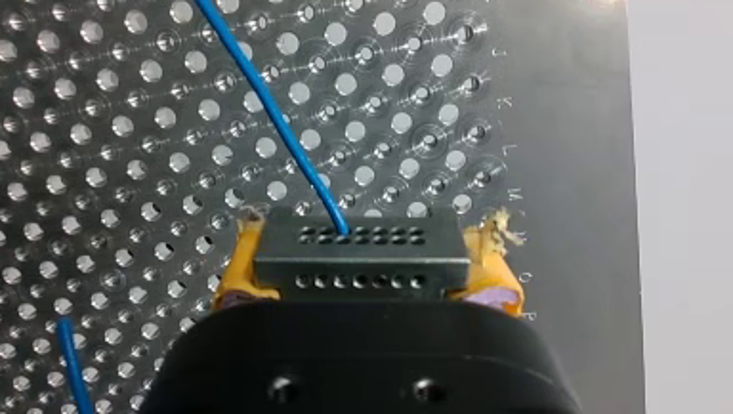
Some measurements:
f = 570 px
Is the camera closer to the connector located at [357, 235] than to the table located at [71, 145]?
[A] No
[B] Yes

[B]

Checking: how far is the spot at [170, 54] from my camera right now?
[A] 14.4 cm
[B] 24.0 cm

[B]

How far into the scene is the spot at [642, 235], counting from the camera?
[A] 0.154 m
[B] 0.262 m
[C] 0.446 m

[B]

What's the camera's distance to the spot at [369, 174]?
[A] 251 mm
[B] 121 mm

[A]

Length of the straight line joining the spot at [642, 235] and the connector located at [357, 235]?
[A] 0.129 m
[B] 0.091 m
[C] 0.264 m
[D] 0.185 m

[D]

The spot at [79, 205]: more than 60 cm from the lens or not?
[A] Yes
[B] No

[B]

